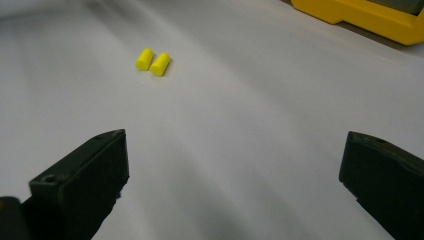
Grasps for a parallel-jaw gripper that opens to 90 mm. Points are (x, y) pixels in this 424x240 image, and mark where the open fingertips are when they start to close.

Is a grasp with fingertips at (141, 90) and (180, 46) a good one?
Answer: Yes

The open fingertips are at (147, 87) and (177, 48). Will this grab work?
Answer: Yes

